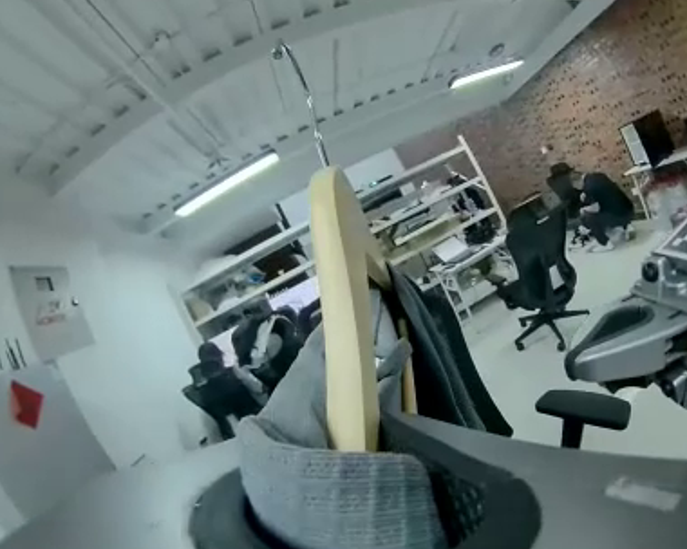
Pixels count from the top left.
> Report the point-to-point distance between the surface at x=536, y=269 and the surface at x=201, y=381. (in centimetres) Digits only.
249
> Report the point-to-point distance between the surface at x=257, y=40 and the surface at x=169, y=282. (in centimetres) Digits only.
257
> Report the point-to-point distance between the surface at x=501, y=47 and the surface at x=219, y=69. (in centimetres) Digits only.
268
> Relative to the surface at x=536, y=269, how far back does the surface at x=169, y=282 sit, in centimetres? Digits only.
118
> which one is more distant the surface at x=257, y=40 or the surface at x=185, y=284
surface at x=185, y=284
